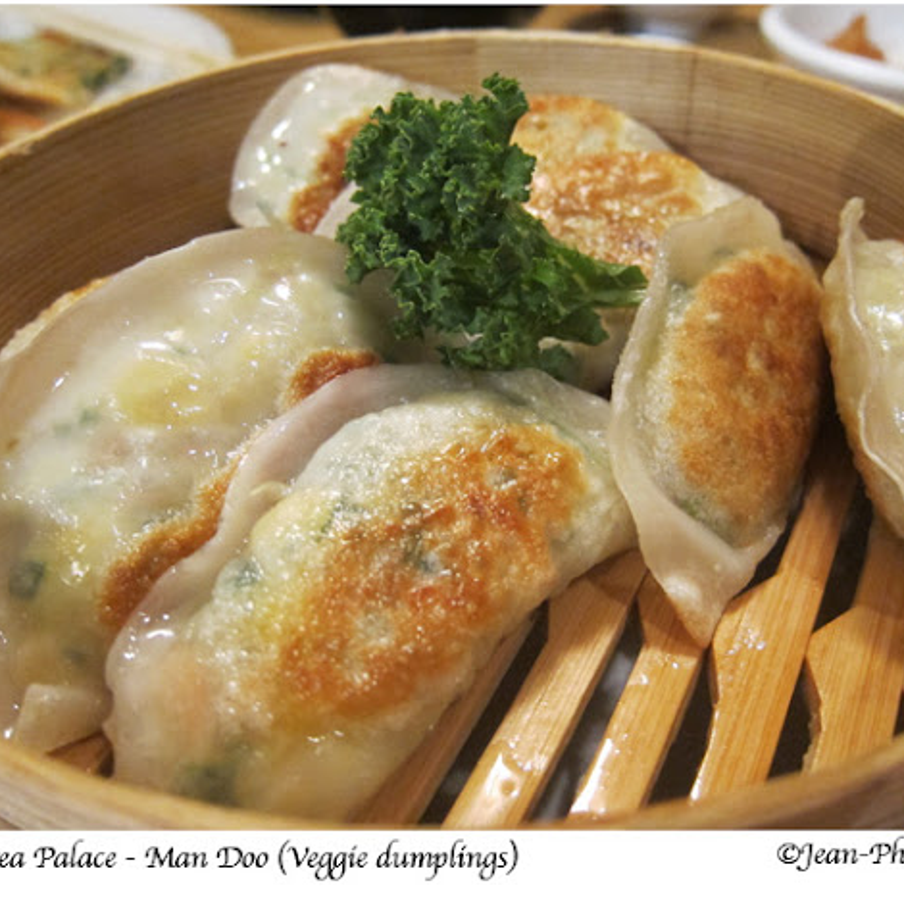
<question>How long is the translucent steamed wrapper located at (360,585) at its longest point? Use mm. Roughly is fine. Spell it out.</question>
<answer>Eighty-eight millimetres</answer>
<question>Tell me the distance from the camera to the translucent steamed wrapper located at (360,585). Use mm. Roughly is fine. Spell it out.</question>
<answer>One hundred ninety-four millimetres</answer>
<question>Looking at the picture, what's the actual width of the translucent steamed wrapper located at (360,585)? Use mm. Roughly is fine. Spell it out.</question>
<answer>Forty-seven millimetres</answer>
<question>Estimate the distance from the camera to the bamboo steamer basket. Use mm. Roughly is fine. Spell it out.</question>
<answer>Two hundred twenty-one millimetres</answer>
